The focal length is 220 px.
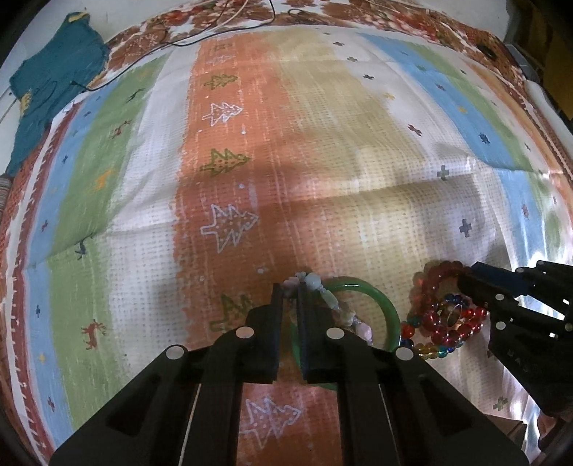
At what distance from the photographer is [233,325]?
0.417 ft

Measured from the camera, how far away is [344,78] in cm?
22.2

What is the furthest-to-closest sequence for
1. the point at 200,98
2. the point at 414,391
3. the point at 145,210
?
1. the point at 200,98
2. the point at 145,210
3. the point at 414,391

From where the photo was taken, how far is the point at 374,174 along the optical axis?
0.545ft

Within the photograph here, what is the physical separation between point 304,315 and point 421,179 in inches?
6.09

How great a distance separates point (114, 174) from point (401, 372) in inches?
10.48

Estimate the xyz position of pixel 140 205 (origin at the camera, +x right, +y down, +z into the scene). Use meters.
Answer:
(-0.123, -0.023, 0.158)

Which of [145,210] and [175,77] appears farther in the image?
[175,77]

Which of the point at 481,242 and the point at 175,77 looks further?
the point at 175,77

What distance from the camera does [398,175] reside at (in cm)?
16.6

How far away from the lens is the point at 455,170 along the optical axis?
166 millimetres

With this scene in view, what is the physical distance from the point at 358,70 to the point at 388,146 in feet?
0.507

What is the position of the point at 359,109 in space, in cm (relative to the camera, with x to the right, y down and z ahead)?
(7.6, -12.9, 19.8)

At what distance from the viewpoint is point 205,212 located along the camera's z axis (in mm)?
156

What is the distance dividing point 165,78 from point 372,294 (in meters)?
0.372

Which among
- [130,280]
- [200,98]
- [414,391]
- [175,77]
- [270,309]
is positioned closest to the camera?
[414,391]

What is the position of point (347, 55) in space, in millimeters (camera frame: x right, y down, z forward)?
(92, -271, 253)

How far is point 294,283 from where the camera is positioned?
125 mm

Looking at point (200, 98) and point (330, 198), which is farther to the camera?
point (200, 98)

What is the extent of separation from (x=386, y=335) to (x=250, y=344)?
0.326 ft

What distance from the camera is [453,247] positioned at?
0.142 m

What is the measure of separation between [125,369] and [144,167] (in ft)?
0.576

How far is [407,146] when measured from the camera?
176mm
